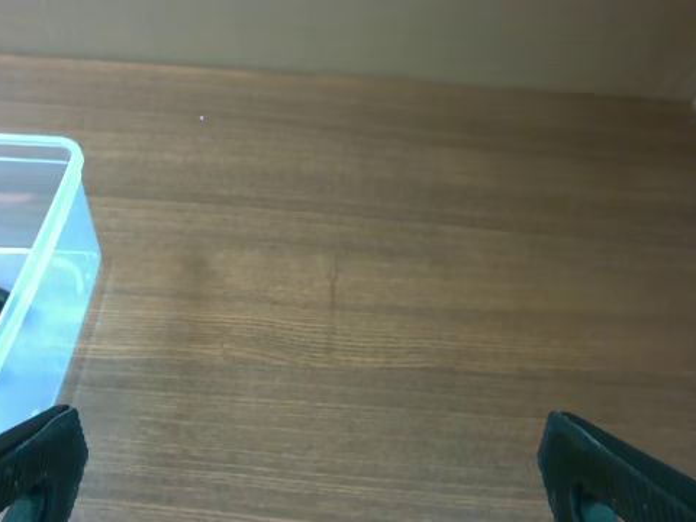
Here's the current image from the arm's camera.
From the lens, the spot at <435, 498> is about 0.27 meters away.
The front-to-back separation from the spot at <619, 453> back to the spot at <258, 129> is 0.40 meters.
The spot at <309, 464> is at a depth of 0.27 meters.
